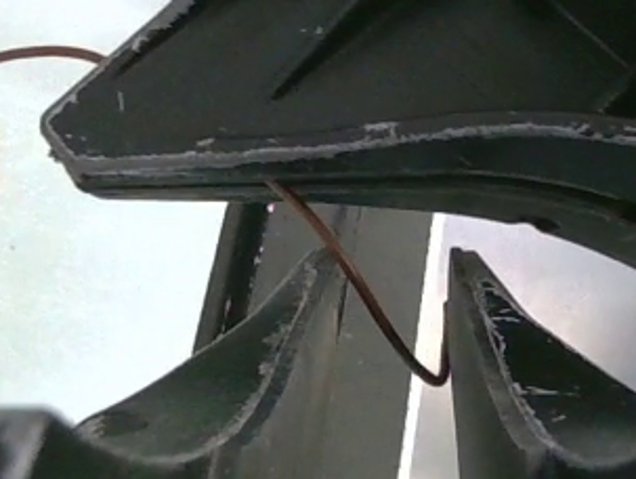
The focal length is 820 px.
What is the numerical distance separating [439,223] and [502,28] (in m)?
0.424

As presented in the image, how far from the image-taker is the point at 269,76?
128 millimetres

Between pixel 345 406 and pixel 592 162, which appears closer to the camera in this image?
pixel 592 162

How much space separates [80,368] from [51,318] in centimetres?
2.8

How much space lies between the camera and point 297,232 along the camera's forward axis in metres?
0.485

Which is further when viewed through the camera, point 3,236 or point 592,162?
point 3,236

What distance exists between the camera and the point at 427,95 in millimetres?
123

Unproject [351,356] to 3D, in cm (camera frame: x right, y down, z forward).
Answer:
(2.0, 6.7, 49.0)

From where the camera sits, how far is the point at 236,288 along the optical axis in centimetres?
46.5

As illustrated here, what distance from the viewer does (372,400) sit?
494 millimetres

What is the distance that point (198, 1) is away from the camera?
132mm

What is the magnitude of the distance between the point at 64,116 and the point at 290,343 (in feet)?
0.194

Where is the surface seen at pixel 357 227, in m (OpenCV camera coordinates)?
(0.025, -0.009, 0.506)

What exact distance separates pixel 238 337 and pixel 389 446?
0.411 metres

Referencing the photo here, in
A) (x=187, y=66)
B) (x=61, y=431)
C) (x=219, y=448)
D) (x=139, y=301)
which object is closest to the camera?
(x=61, y=431)

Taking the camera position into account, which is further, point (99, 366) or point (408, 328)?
point (408, 328)

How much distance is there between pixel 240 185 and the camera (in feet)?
0.437

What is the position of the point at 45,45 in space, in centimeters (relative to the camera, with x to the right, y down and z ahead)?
(-13.6, -9.8, 41.5)

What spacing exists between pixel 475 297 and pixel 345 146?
0.029 meters

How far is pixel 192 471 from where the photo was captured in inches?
2.02

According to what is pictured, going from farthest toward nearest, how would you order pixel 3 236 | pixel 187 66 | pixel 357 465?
pixel 357 465, pixel 3 236, pixel 187 66

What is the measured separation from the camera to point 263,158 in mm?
124

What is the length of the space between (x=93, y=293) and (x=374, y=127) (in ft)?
1.058
